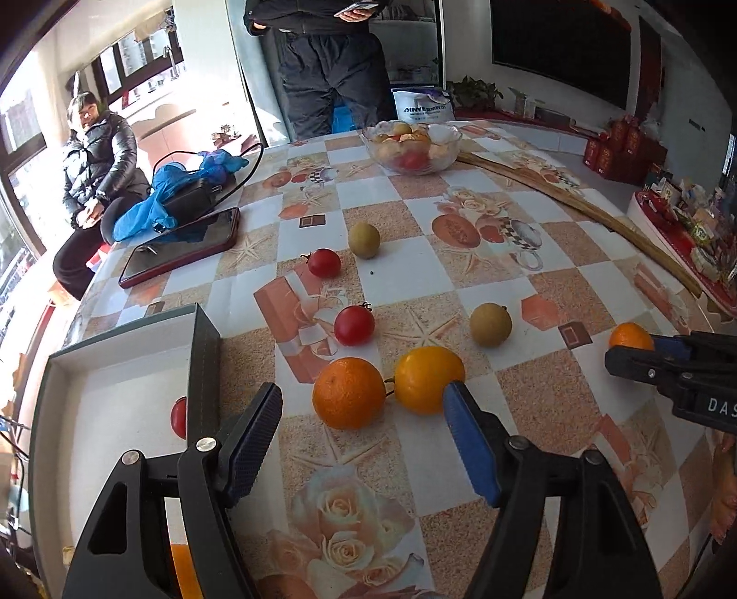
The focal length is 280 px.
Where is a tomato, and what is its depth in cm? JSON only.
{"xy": [354, 323], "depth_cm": 16.1}
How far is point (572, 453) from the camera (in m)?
0.111
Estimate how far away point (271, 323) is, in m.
0.187
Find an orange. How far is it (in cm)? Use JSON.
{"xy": [349, 391], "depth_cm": 12.3}
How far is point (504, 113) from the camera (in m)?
1.548
